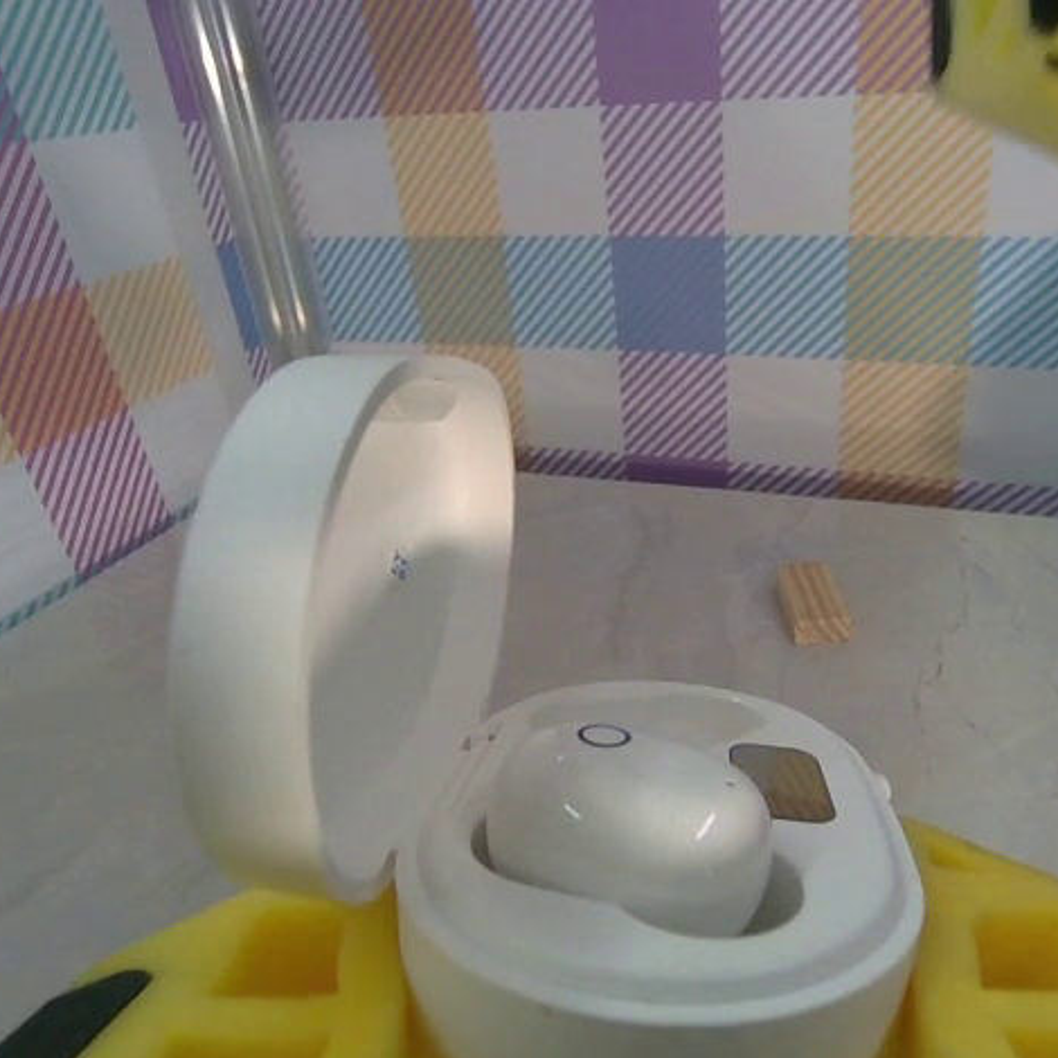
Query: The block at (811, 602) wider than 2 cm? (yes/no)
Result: Yes
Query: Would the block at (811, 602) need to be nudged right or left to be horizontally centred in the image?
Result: Left
